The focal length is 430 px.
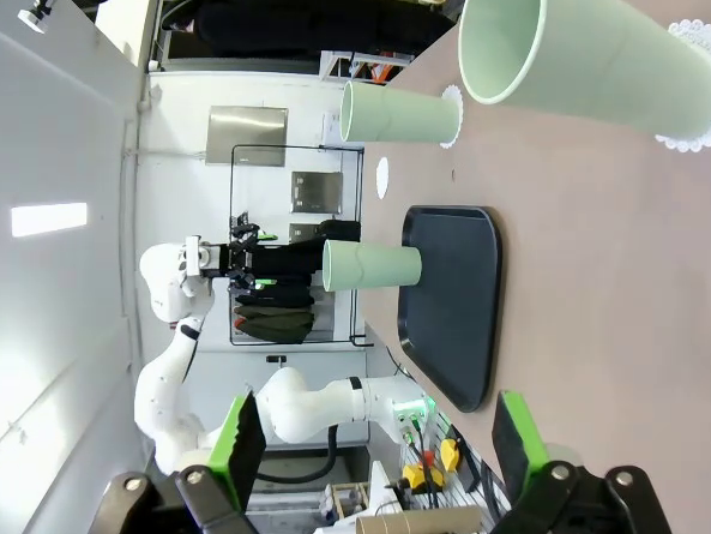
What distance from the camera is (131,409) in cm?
389.4

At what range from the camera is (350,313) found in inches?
182.67

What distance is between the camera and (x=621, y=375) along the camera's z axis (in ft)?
0.945

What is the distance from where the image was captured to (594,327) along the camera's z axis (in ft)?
1.066

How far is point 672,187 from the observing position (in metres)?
0.243

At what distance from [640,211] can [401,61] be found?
3085 millimetres

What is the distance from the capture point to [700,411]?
8.21 inches

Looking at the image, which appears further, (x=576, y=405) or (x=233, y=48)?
(x=233, y=48)

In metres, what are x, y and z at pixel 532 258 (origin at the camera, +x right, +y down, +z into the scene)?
(0.181, -0.010, 0.420)

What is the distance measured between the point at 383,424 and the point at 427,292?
0.505 metres

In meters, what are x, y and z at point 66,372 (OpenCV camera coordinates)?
(-2.023, 0.713, 2.502)

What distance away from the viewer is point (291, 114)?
4.185 metres

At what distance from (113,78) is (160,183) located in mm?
1247

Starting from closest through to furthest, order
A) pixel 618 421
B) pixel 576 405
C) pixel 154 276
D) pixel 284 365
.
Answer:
pixel 618 421 → pixel 576 405 → pixel 154 276 → pixel 284 365

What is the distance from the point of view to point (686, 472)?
0.209 metres

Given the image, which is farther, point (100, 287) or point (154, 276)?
point (100, 287)

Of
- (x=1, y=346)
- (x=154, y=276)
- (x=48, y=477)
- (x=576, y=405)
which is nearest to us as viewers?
(x=576, y=405)

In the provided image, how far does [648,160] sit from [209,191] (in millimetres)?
4241

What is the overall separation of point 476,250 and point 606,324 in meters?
0.238

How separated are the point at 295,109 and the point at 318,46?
204.4cm

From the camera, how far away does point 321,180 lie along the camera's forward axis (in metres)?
4.360

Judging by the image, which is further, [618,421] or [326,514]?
[326,514]

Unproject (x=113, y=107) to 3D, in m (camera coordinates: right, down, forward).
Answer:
(-2.040, -1.354, 3.101)
